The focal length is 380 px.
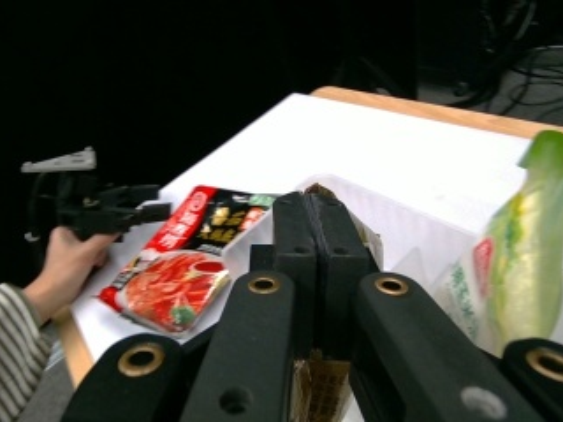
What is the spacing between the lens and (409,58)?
1534mm

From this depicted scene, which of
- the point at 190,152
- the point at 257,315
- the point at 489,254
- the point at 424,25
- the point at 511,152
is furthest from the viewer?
the point at 424,25

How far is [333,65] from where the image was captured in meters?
1.61

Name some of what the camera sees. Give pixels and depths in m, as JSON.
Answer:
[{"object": "green packet", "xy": [526, 232], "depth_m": 0.177}]

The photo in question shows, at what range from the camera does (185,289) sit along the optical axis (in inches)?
15.20

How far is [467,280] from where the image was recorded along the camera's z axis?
0.21 meters

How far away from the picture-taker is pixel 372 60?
62.45 inches

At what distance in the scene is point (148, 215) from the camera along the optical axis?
0.49m

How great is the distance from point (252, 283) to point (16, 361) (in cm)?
48.6

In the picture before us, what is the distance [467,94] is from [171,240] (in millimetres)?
1596

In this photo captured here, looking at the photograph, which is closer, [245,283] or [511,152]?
[245,283]

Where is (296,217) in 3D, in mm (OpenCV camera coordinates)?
(4, 2, 101)

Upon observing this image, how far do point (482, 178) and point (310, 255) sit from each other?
390 millimetres

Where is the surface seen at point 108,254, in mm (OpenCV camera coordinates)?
(-247, 61, 536)

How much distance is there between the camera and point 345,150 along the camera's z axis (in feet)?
1.73

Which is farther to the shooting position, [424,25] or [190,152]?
[424,25]

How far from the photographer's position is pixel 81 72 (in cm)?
99.5

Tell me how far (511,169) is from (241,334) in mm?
429
